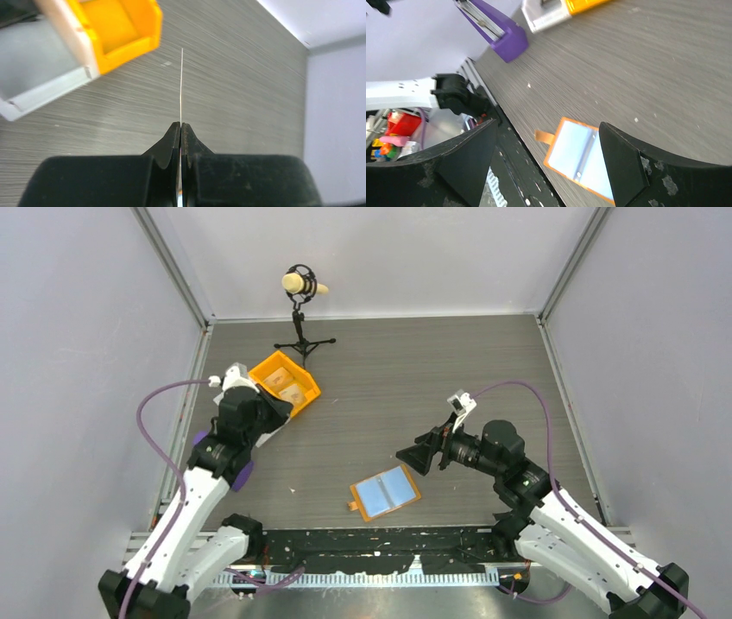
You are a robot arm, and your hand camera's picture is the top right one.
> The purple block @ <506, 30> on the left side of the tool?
Yep.
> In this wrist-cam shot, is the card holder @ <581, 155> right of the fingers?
Yep.
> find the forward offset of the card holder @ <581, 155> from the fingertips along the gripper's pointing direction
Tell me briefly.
0.058 m along the approach axis.
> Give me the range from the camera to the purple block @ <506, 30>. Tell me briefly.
0.516 m from the camera.
